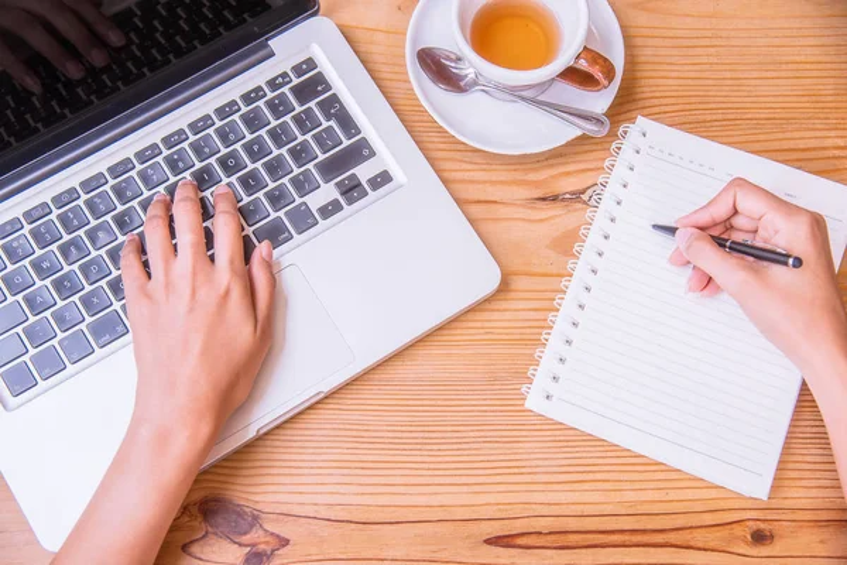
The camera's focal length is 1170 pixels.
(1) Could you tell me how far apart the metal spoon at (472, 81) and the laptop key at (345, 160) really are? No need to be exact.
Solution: 11 cm.
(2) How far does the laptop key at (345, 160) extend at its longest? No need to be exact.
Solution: 4 cm.
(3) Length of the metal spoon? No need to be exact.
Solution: 14 cm.
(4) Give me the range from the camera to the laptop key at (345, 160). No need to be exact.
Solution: 80 cm.
